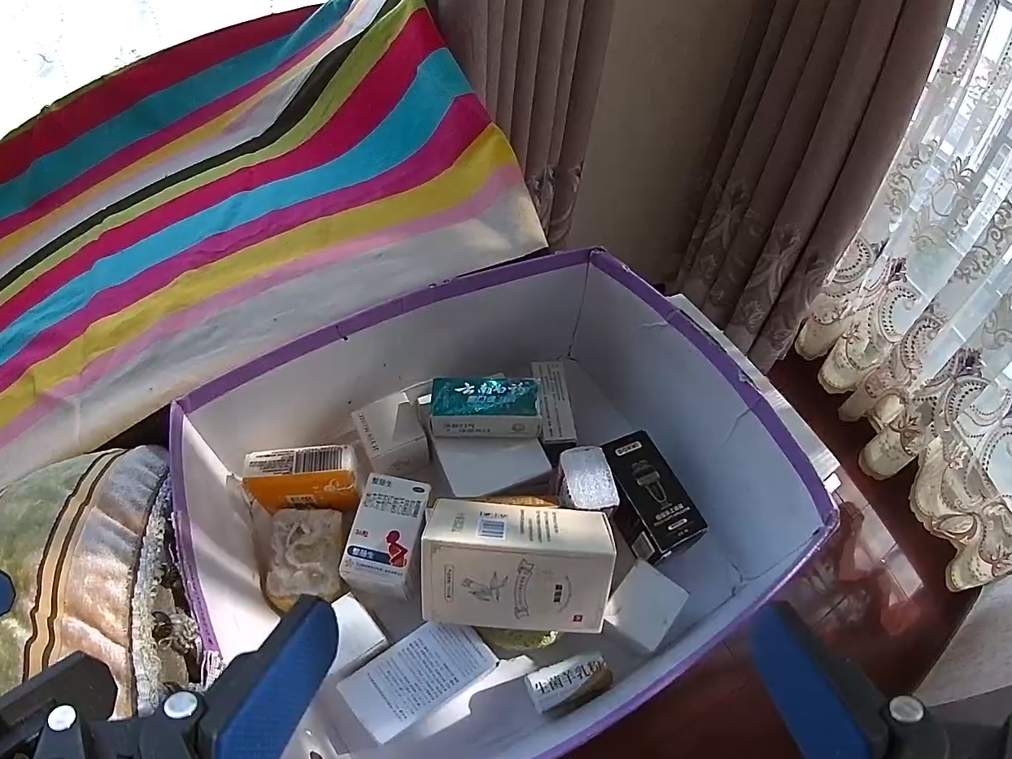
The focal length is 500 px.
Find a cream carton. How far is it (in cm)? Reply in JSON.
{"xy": [518, 565], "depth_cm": 24.1}
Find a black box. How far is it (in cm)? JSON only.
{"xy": [657, 493], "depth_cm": 31.6}
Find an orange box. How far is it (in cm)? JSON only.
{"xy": [303, 477], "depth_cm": 28.1}
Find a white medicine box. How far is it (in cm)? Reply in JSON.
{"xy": [384, 546], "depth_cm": 27.7}
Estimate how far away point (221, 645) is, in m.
0.18
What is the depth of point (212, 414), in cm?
24.6
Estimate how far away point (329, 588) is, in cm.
27.1
